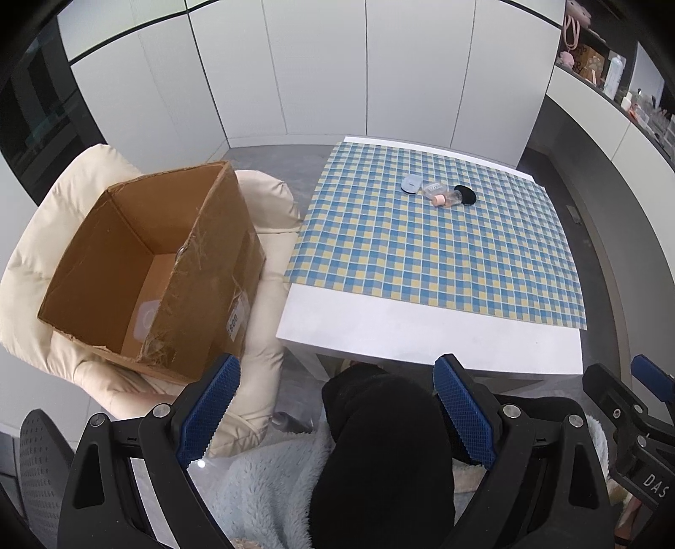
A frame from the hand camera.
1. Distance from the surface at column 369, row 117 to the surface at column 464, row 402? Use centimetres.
Just about 141.0 cm.
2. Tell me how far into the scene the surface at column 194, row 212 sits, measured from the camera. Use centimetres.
I'd say 38.2 cm.
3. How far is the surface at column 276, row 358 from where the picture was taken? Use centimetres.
Looks like 41.4 cm.
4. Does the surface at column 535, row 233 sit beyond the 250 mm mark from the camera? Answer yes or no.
Yes.
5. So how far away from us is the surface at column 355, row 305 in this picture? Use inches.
14.8 in.
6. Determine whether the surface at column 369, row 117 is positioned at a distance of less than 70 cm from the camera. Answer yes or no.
No.
